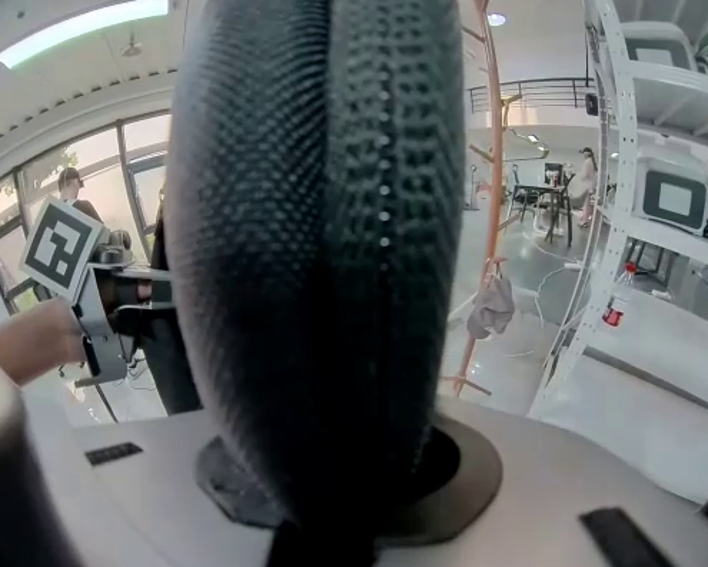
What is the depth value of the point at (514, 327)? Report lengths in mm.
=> approximately 1211 mm
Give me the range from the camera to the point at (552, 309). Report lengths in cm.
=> approximately 114.2 cm
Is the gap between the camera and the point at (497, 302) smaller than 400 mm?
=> nope
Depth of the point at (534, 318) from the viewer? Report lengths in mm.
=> approximately 1106 mm
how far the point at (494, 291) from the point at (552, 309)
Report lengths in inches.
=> approximately 41.2 in
